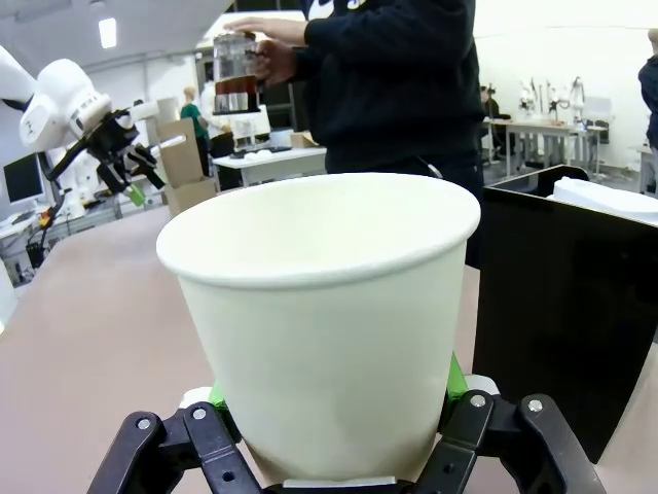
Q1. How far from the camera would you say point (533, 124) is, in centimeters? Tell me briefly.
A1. In camera coordinates, point (533, 124) has a depth of 394.3 cm.

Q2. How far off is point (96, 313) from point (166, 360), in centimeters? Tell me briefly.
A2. The 3D distance between point (166, 360) and point (96, 313) comes to 18.9 cm.

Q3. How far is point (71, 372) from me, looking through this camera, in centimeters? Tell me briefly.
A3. The range from the camera to point (71, 372) is 30.5 cm.

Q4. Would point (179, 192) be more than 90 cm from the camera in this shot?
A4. No.

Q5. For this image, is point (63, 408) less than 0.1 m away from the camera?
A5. No.

